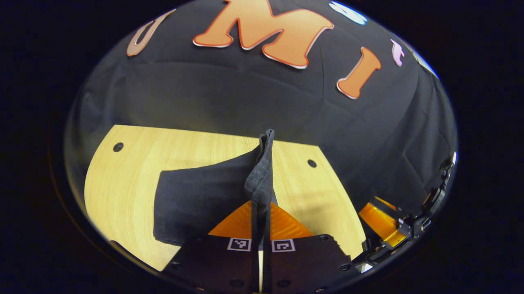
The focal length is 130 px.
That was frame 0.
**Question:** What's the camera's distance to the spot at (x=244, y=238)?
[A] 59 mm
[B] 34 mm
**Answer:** [A] 59 mm

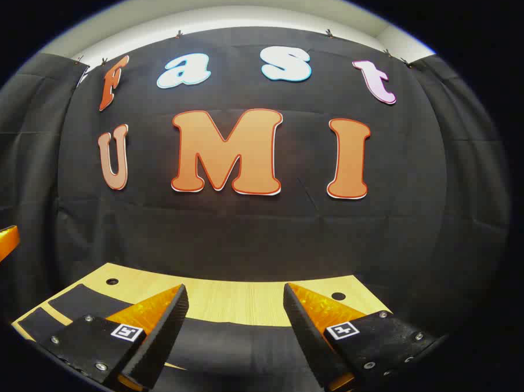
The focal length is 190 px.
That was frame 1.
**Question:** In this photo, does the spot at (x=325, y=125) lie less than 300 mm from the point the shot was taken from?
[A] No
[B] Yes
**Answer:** [A] No

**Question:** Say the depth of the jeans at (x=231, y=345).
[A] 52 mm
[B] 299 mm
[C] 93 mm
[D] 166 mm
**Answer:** [B] 299 mm

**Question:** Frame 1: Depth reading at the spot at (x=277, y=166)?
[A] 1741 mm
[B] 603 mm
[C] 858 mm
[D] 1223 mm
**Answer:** [B] 603 mm

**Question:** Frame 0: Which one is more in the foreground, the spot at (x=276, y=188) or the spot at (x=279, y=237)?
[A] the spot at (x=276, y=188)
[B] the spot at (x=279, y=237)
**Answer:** [B] the spot at (x=279, y=237)

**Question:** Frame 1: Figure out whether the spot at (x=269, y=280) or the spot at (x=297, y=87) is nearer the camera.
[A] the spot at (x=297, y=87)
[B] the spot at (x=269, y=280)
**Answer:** [A] the spot at (x=297, y=87)

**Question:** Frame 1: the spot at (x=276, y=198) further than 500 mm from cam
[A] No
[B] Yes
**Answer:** [B] Yes

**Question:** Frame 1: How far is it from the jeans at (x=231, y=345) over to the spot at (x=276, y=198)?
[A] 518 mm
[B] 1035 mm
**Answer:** [A] 518 mm

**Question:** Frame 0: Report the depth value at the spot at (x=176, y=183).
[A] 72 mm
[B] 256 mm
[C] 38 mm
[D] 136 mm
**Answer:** [B] 256 mm

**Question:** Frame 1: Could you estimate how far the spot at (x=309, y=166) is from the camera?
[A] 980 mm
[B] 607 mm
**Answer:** [B] 607 mm

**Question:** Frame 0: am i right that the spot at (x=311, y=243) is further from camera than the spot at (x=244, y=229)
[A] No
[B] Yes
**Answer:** [A] No

